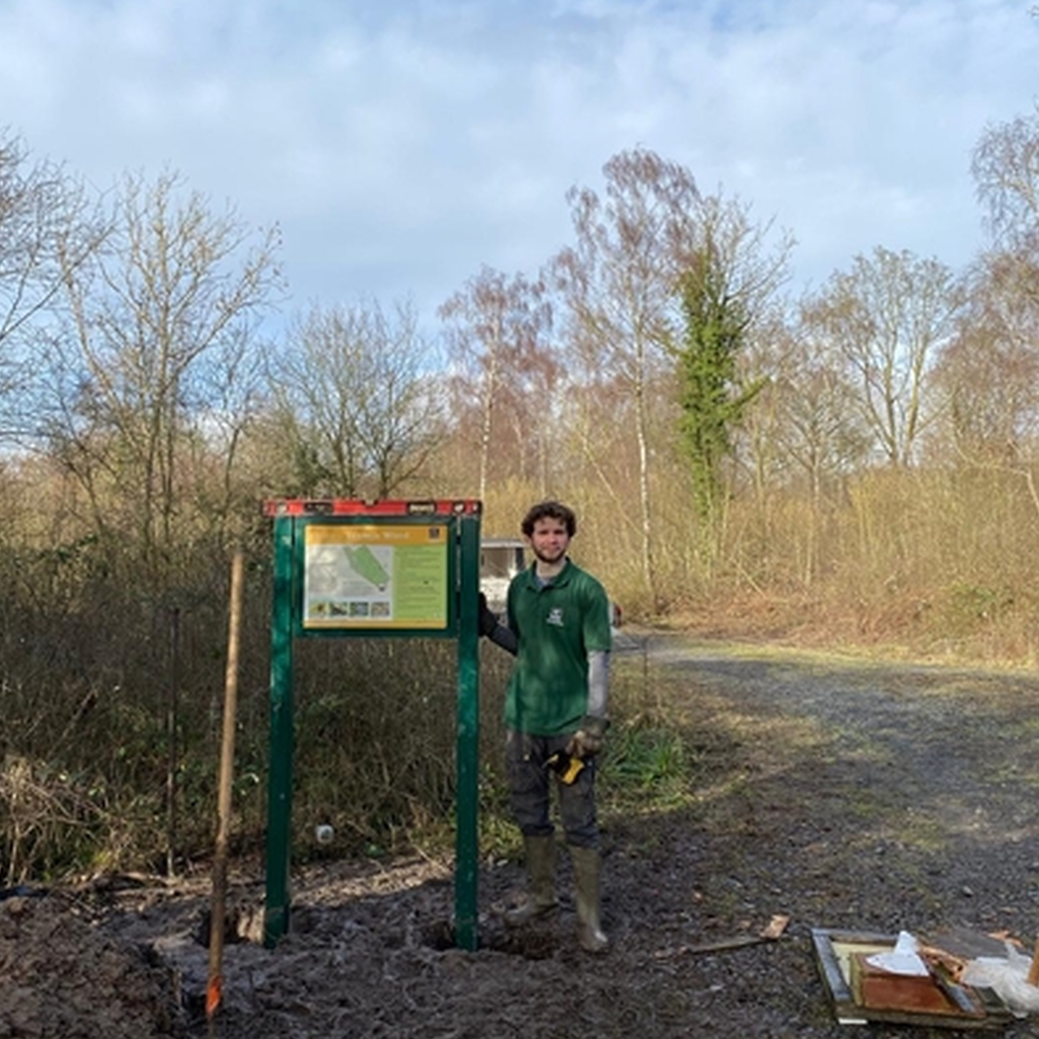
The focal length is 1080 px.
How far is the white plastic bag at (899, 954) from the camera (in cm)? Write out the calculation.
Endpoints: (866, 964), (927, 964)
Actual span ≈ 24.0 cm
Span in the image = 927 - 866 = 61 px
Depth = focal length · actual span / span in the image = 1080 · 24.0 / 61 = 424.9 cm
